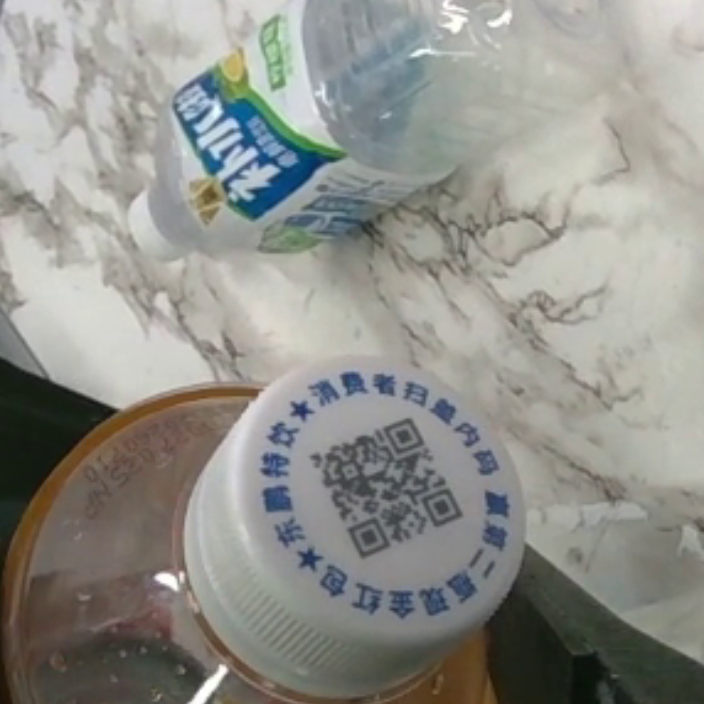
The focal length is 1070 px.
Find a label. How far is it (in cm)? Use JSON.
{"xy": [269, 178], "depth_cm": 33.5}
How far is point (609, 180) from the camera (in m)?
0.315
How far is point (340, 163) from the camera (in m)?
0.321
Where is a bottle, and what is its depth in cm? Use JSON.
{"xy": [451, 38], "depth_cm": 27.9}
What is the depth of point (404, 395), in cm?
10.7
